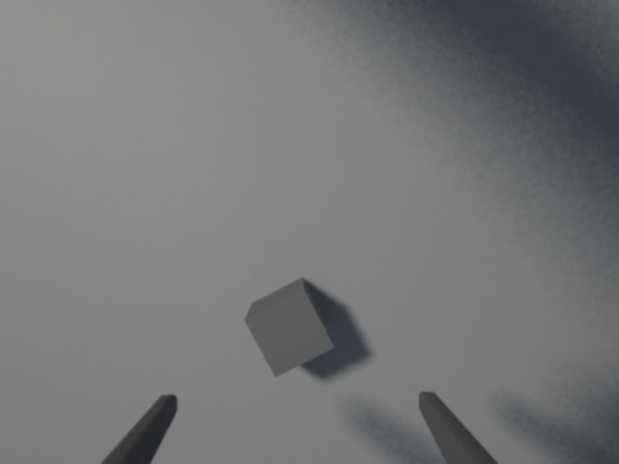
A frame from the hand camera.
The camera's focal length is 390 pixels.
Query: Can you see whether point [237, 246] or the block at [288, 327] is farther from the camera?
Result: point [237, 246]
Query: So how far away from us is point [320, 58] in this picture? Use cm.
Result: 17.9
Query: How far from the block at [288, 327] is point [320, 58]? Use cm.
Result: 12.0
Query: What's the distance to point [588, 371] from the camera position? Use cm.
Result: 19.5
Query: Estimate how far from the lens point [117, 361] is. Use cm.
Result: 18.5
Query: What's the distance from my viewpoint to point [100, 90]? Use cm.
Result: 17.6
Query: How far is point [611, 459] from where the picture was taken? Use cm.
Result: 19.9
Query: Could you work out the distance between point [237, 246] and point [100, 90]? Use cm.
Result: 9.3
